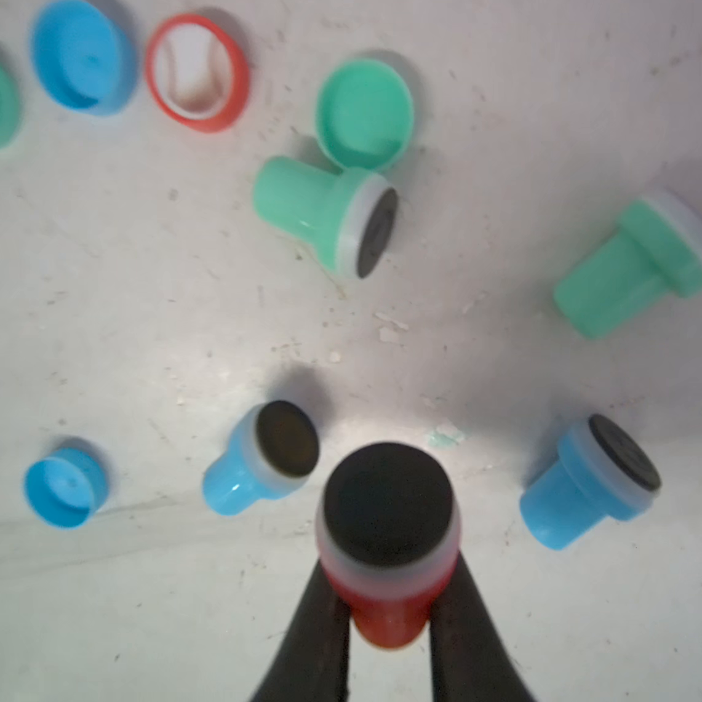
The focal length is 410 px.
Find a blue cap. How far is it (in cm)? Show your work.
Location: (84, 56)
Edges: (51, 97), (112, 21)
Span in pixels = sqrt((112 - 51)^2 + (97 - 21)^2) = 97 px
Actual span ≈ 2.7 cm
Distance from the camera = focal length * actual span / span in pixels = 410 * 2.7 / 97 = 11.4 cm
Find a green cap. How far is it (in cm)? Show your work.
Location: (364, 113)
Edges: (315, 111), (414, 117)
Span in pixels = sqrt((414 - 315)^2 + (117 - 111)^2) = 99 px
Actual span ≈ 2.7 cm
Distance from the camera = focal length * actual span / span in pixels = 410 * 2.7 / 99 = 11.2 cm
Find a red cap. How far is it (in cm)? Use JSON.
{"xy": [198, 72], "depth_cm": 11.2}
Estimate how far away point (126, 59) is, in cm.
11.6
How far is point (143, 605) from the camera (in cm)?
16.3
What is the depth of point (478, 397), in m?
0.13
